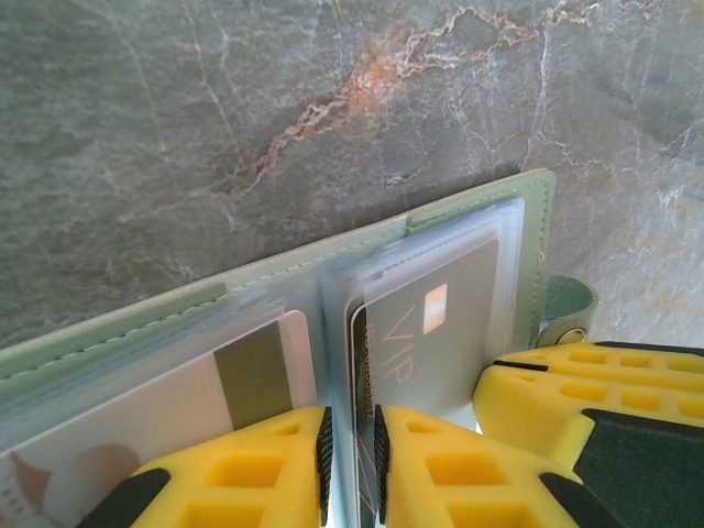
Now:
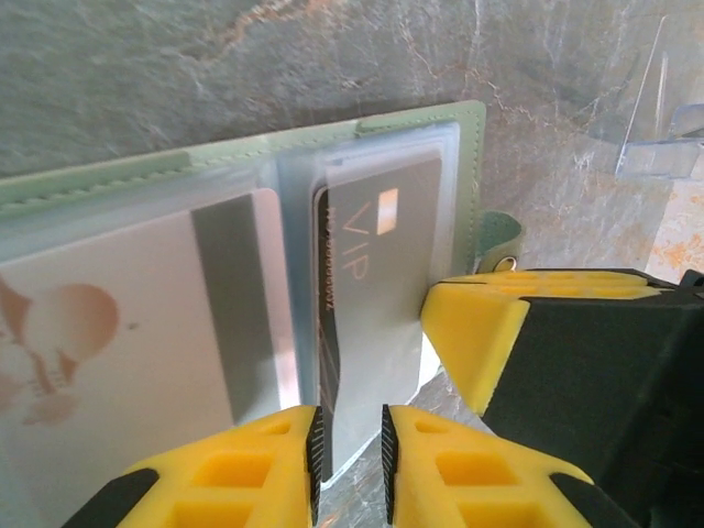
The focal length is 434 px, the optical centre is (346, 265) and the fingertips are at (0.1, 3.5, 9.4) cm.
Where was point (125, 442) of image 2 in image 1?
out of view
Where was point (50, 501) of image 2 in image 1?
out of view
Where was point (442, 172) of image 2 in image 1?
[500, 252]
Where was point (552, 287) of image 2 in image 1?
[625, 385]
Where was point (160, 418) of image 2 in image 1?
out of view
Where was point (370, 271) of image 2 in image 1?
[415, 370]
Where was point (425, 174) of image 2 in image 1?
[479, 260]
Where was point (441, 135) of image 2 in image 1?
[501, 214]
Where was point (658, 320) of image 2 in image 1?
out of view
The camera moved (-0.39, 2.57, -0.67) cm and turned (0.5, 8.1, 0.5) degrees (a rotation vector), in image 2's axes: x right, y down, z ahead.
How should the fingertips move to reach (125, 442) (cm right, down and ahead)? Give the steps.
In image 1: out of view, so can't triangulate
Estimated depth ≈ 8.1 cm
Right of the camera = (x - centre x) · depth / focal length = (125 - 346) · 8.1 / 434 = -4.1 cm
Down from the camera = (y - centre y) · depth / focal length = (442 - 265) · 8.1 / 434 = 3.3 cm
Offset = (right, down, depth) - fingertips = (-4.1, 3.3, 8.1) - (0.1, 3.5, 9.4) = (-4.2, -0.2, -1.3) cm
Is that point where the fingertips would close? maybe
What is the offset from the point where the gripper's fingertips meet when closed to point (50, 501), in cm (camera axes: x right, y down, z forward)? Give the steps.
In image 1: out of view, so can't triangulate
Estimated depth ≈ 7.6 cm
Right of the camera = (x - centre x) · depth / focal length = (50 - 346) · 7.6 / 434 = -5.2 cm
Down from the camera = (y - centre y) · depth / focal length = (501 - 265) · 7.6 / 434 = 4.1 cm
Offset = (right, down, depth) - fingertips = (-5.2, 4.1, 7.6) - (0.1, 3.5, 9.4) = (-5.3, 0.6, -1.8) cm
Is that point where the fingertips would close? no
